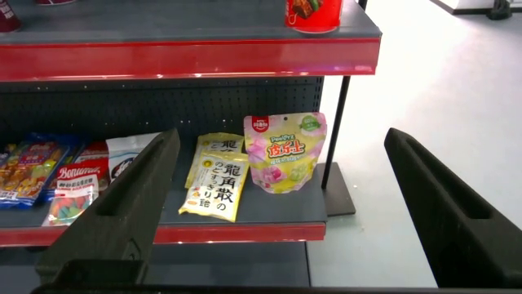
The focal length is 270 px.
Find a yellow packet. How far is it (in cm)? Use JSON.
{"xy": [214, 191], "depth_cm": 63.7}
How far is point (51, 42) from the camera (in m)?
0.301
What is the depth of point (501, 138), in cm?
151.0
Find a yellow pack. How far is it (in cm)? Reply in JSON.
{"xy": [285, 137], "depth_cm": 56.6}
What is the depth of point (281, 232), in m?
0.607
